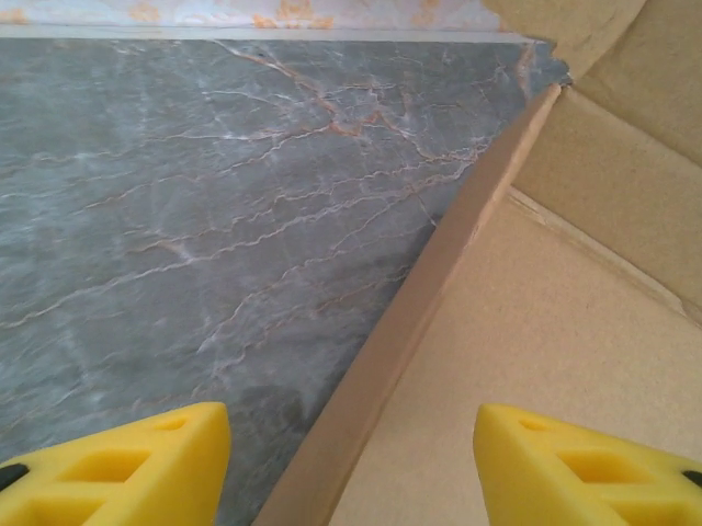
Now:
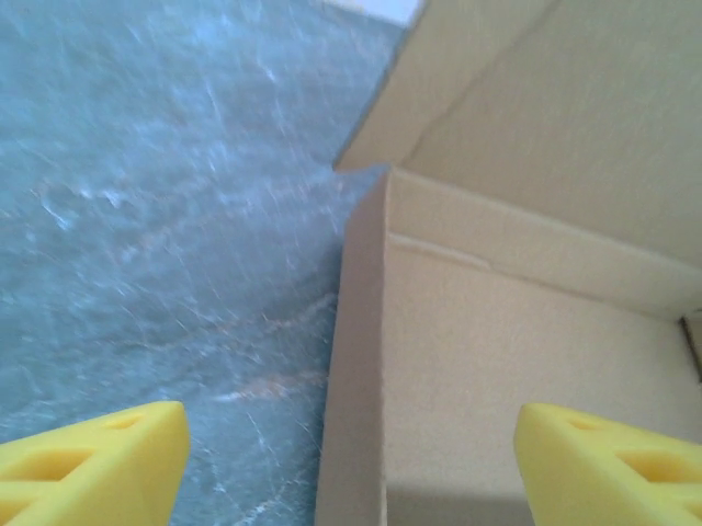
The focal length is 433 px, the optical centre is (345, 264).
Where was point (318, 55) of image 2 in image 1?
[267, 168]
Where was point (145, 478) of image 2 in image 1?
on the gripper
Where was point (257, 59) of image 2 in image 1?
[154, 226]
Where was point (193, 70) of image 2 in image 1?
[32, 304]
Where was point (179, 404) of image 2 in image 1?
on the gripper
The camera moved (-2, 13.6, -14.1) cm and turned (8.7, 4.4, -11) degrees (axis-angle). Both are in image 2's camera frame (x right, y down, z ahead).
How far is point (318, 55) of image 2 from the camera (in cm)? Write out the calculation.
Same point in image 1: (267, 168)
Lens distortion: small
Without the rotation = (267, 168) rotated by (-8.7, -4.4, 11) degrees = (248, 218)
Shift in y = 218 − 55 = 163 px
Pixels from centre = 218 − 264 = -46 px
Depth = (focal length × move down − pixels from centre × move ahead) ÷ shift = (433 × 13.6 − (-46) × (-14.1)) ÷ 163 = (5888.8 − 648.6) ÷ 163 = 5240.2 ÷ 163 = 32.1 cm
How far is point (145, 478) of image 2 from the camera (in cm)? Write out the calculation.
Same point in image 1: it moves with the camera, so can't triangulate
Depth by eye ≈ 7.7 cm
